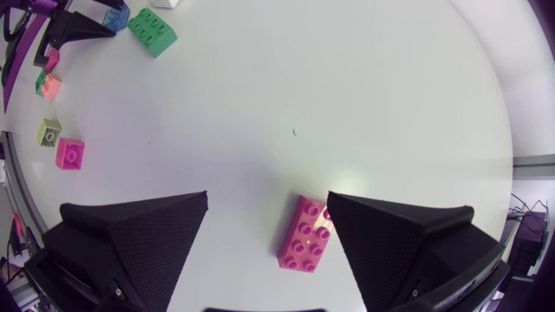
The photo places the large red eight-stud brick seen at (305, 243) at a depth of 6 inches.
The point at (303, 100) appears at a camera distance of 7 inches.
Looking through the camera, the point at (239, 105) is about 6 inches away.
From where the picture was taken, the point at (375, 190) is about 7 inches away.
